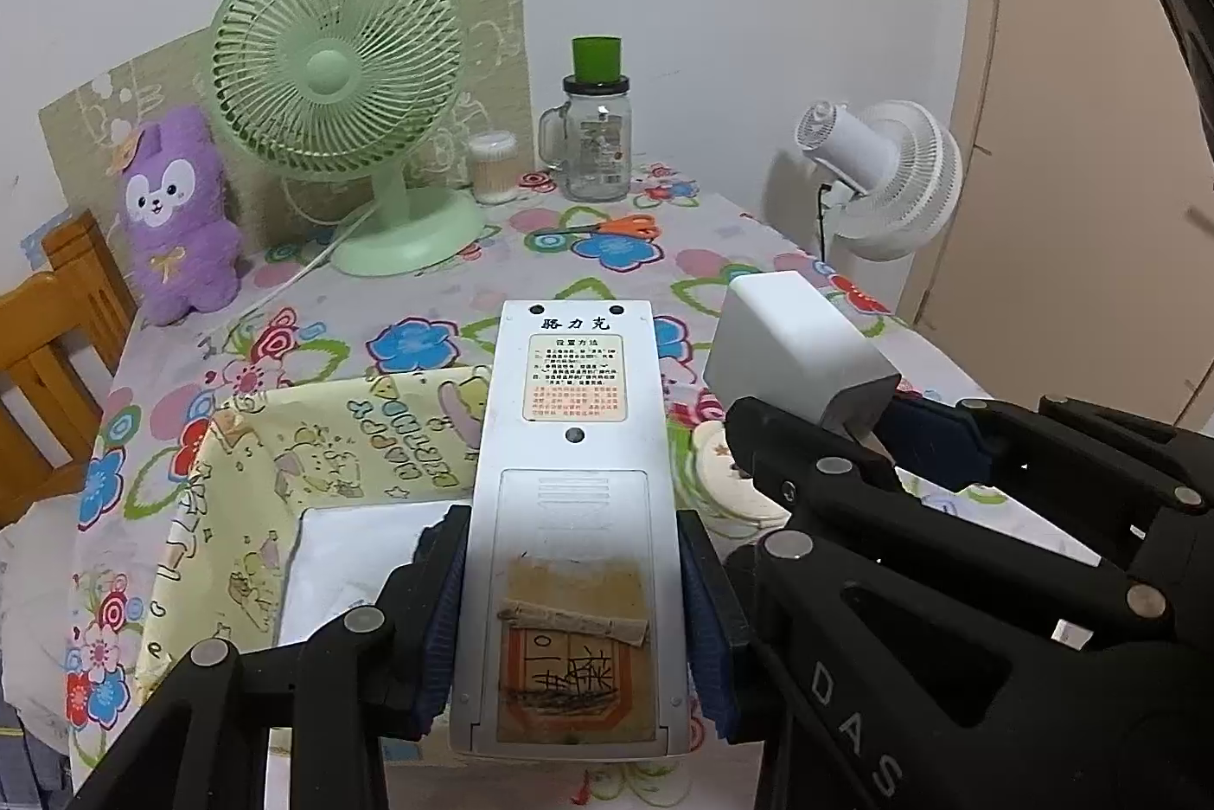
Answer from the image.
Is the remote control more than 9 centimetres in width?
No
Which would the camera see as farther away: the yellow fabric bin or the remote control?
yellow fabric bin
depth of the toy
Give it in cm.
39.9
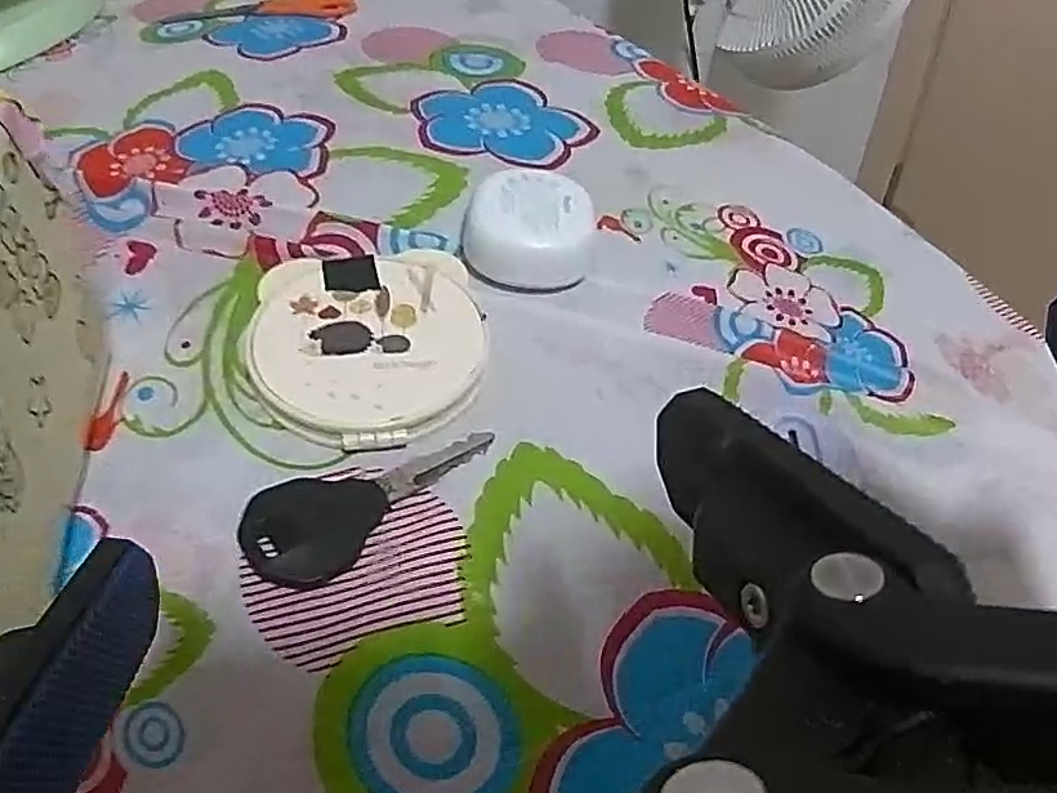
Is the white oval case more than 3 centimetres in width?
Yes
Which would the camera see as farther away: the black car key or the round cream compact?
round cream compact
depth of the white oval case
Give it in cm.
25.6
